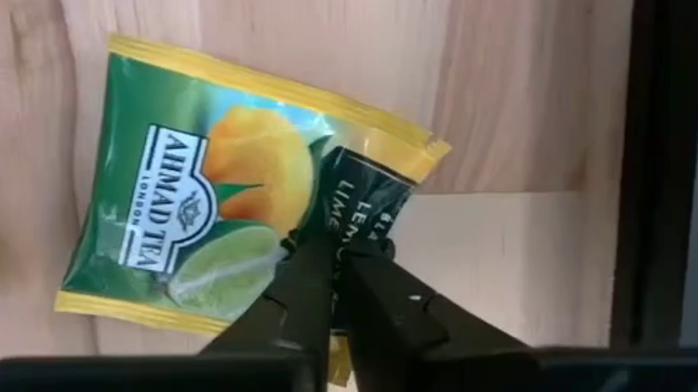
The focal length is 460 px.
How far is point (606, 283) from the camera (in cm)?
10.9
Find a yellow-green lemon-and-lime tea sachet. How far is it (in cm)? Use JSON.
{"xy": [250, 163], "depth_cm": 9.9}
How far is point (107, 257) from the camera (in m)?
0.103
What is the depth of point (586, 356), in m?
0.035
